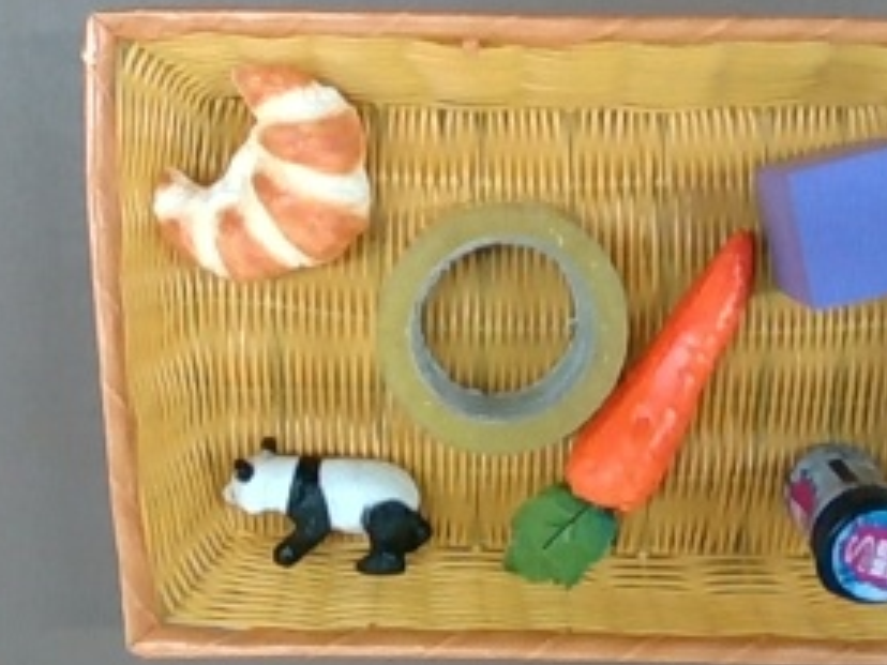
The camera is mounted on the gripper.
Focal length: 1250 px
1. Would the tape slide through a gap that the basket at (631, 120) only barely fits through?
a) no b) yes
b) yes
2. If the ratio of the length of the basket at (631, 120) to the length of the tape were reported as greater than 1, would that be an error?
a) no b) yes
a) no
